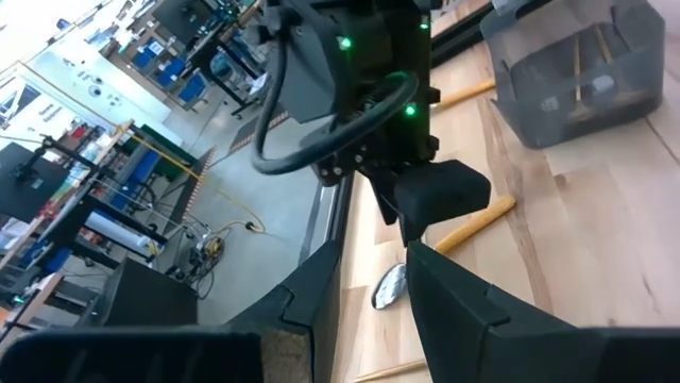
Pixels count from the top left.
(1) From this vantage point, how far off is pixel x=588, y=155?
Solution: 33.2 centimeters
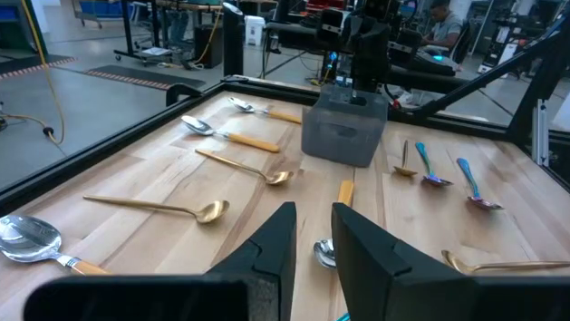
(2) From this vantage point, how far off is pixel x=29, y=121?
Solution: 234.1 centimeters
